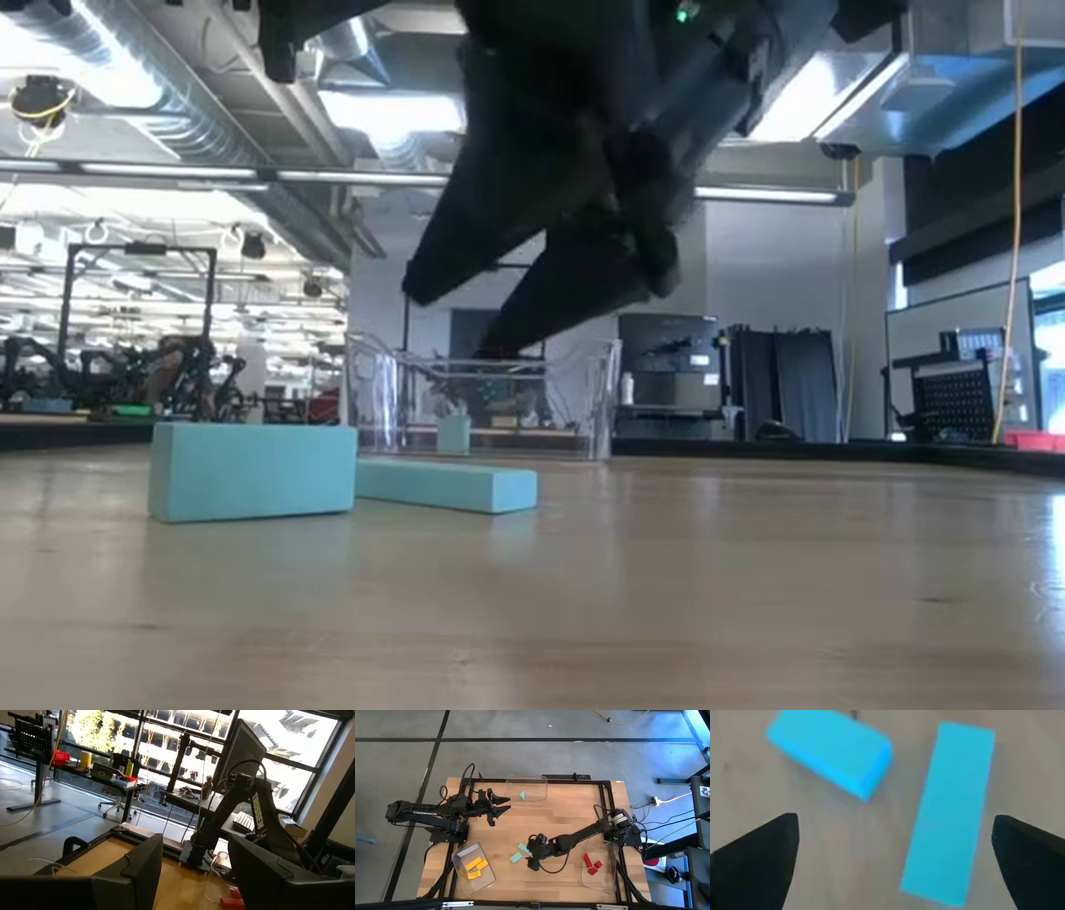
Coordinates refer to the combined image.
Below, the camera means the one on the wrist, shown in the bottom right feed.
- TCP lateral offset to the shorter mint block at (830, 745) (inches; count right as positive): -1.1
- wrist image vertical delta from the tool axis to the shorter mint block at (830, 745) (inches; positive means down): -0.4
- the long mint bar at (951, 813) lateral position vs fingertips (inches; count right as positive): 1.4
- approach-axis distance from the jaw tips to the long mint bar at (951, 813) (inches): 2.1
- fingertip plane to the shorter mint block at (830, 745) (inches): 3.0
